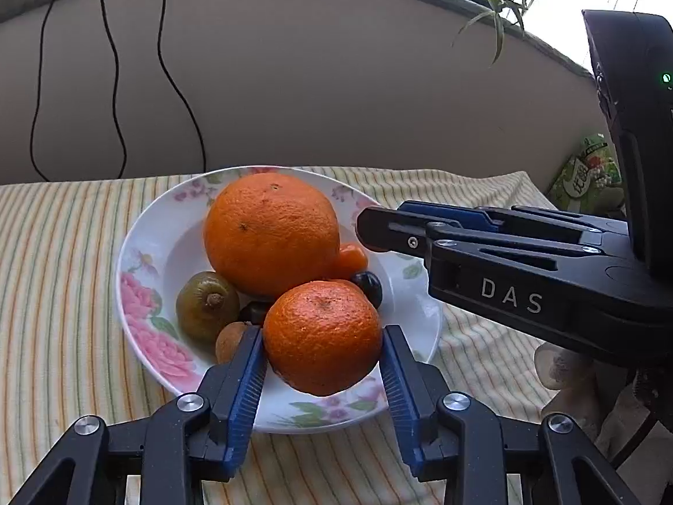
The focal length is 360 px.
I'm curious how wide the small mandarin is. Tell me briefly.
Just about 0.037m.
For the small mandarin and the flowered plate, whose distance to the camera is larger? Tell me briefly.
My answer is the flowered plate.
